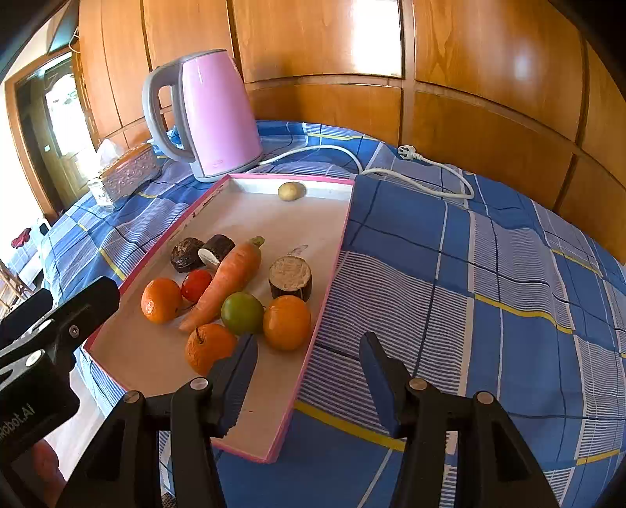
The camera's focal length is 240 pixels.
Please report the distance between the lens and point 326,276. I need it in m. 0.217 meters
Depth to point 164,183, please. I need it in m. 0.436 meters
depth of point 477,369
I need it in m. 0.146 meters
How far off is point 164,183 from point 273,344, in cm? 47.3 centimeters
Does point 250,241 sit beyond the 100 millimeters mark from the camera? Yes
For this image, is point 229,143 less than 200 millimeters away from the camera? No
